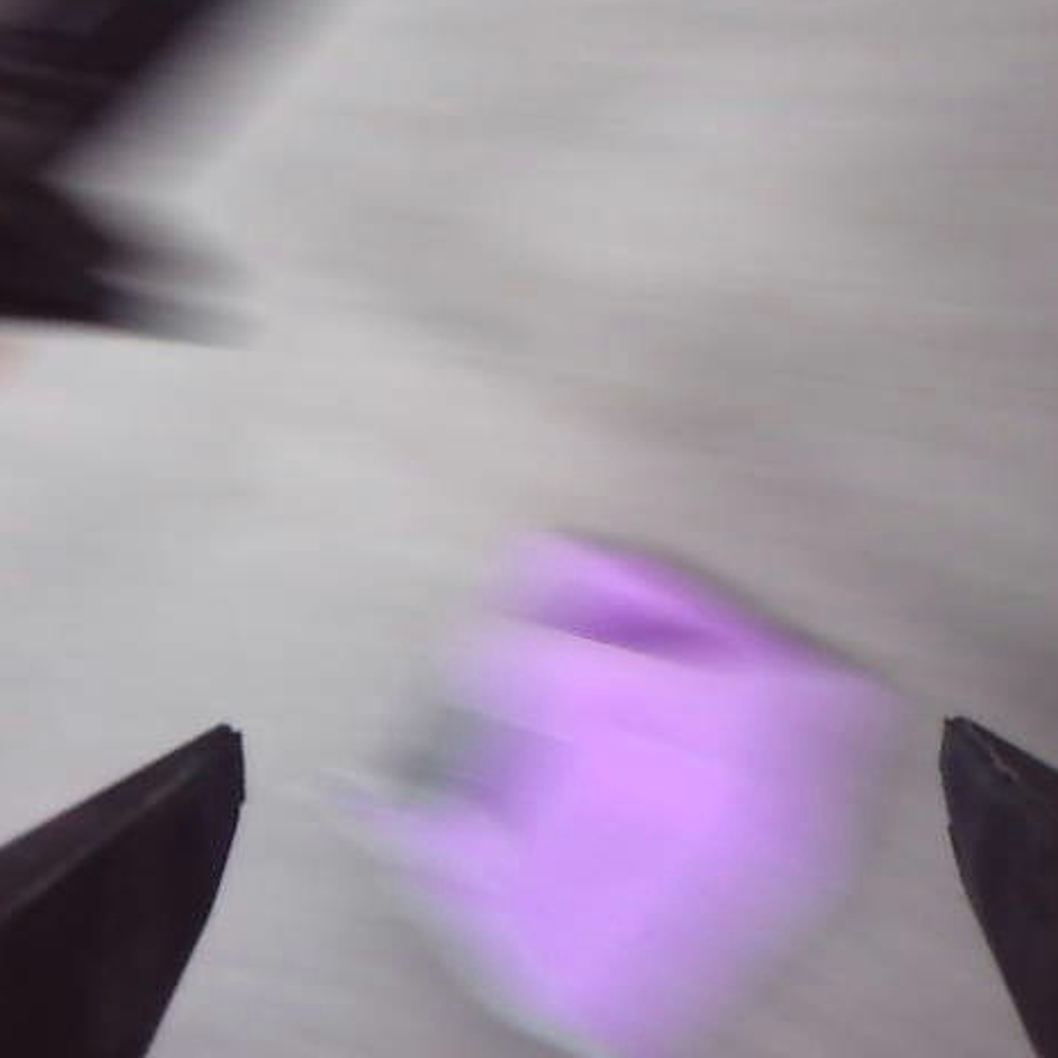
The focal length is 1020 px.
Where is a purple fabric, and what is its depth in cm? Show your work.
Location: (651, 809)
Endpoints: (517, 1007), (743, 612)
Apparent size = √((743 − 517)² + (1007 − 612)²) = 455 px
Physical size ≈ 13.9 cm
Distance from the camera = focal length × physical size / apparent size = 1020 × 13.9 / 455 = 31.2 cm
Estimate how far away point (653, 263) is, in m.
0.422
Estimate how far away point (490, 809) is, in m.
0.335
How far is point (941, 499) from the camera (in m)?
0.324
